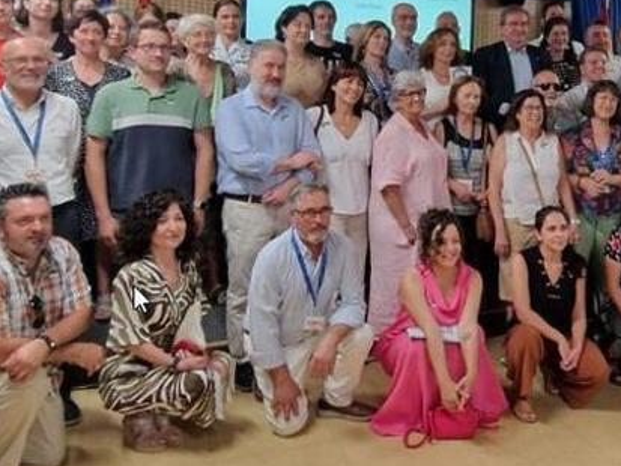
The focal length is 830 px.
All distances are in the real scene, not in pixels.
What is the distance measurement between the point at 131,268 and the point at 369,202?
1.23m

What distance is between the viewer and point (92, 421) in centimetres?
414

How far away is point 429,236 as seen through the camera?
3813mm

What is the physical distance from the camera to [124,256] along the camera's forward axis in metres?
4.00

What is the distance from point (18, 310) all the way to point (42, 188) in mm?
464

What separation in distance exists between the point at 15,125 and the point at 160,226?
2.52 ft

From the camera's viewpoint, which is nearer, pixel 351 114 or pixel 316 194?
pixel 316 194

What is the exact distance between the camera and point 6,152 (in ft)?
13.0

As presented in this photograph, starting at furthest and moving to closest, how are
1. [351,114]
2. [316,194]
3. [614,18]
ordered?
[614,18], [351,114], [316,194]

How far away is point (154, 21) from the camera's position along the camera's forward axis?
13.7 feet

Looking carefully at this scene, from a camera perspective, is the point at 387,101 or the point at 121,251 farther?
the point at 387,101

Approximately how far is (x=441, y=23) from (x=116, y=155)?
2.46m

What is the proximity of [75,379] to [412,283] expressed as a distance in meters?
1.73

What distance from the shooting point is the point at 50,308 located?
3594mm

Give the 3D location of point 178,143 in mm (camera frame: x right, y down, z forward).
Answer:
(-610, -450, 4303)

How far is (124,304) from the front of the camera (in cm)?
383

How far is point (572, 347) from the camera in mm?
3897

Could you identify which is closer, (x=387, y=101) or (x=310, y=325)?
(x=310, y=325)

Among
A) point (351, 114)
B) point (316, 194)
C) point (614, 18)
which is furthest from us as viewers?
point (614, 18)

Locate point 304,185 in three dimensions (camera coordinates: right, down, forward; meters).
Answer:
(-0.01, -0.23, 4.04)

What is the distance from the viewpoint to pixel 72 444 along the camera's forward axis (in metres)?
3.93

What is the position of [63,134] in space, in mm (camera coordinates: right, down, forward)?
(-1049, -458, 4041)

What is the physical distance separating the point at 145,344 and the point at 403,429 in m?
1.14
